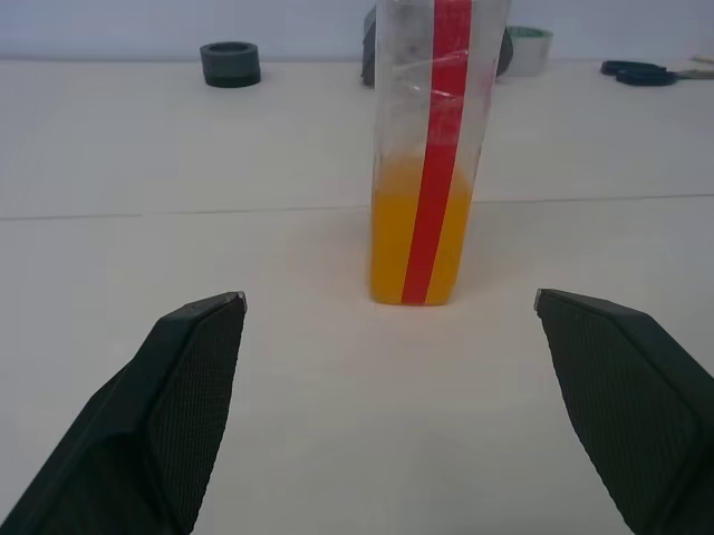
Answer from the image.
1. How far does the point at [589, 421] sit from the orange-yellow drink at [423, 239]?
11.5cm.
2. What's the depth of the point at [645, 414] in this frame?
6.7cm.
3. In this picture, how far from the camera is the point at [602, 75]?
55.0cm.
